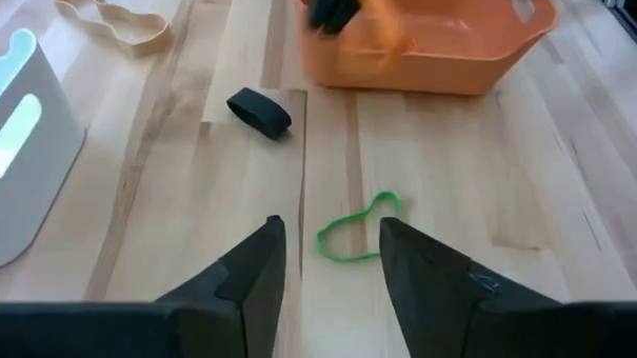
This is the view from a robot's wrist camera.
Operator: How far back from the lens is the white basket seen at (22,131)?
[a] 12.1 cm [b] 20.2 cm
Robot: [b] 20.2 cm
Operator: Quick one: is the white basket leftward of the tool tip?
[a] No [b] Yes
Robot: [b] Yes
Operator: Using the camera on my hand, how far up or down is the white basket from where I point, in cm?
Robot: Up: 0.9 cm
